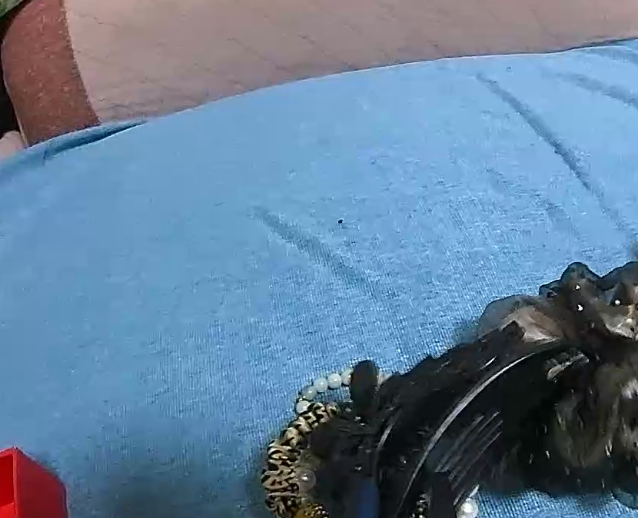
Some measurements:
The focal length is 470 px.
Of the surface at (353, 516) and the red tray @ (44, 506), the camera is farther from the red tray @ (44, 506).
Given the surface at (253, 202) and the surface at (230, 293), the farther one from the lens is the surface at (253, 202).
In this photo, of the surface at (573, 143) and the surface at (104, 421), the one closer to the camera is the surface at (104, 421).
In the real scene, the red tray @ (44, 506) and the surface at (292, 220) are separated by 7.1 inches, point to point.
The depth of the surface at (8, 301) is 9.9 inches.
